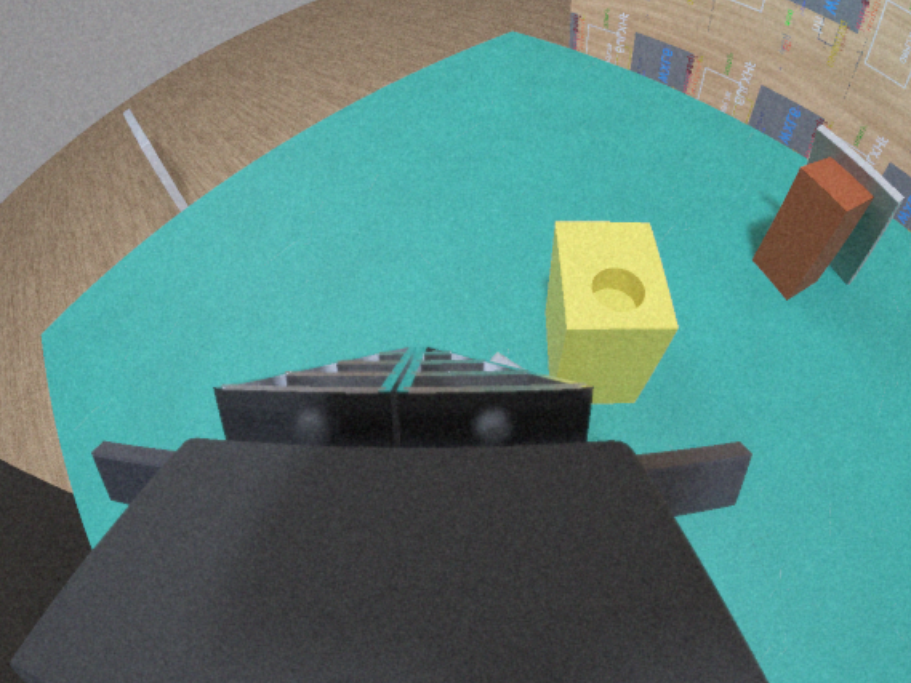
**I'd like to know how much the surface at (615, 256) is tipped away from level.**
0 deg

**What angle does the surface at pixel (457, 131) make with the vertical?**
90 deg

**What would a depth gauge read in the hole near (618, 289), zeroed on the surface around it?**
1.5 cm

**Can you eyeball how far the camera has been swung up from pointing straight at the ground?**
31 deg

